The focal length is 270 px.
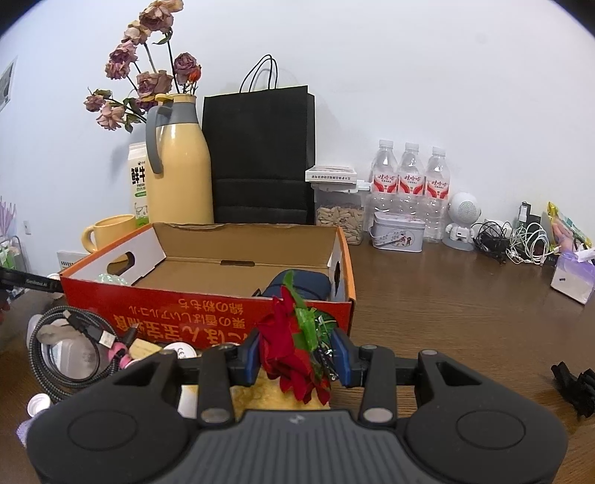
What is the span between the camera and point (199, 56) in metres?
0.557

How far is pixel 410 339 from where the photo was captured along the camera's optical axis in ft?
0.903

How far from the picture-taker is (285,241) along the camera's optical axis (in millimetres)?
427

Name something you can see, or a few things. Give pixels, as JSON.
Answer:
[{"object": "cable coil", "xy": [71, 346]}, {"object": "dark blue pouch", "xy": [301, 284]}]

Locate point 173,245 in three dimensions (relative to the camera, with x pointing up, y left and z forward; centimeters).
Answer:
(4.0, 21.7, 44.8)

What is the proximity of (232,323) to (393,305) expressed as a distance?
212mm

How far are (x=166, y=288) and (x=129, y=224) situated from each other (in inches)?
7.63

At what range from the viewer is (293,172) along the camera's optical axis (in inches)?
21.03

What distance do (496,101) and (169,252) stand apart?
2.695 ft

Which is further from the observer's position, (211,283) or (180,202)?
(180,202)

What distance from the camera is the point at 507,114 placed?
18.21 inches

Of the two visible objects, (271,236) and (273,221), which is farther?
(273,221)

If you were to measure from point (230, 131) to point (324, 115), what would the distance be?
0.225 metres

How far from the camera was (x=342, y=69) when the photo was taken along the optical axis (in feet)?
1.716

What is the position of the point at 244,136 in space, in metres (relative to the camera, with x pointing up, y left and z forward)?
(0.284, 0.113, 0.537)

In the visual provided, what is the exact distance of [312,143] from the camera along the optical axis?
55.8 cm

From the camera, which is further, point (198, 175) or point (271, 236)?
point (198, 175)

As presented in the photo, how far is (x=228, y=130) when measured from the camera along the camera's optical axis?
54.1cm
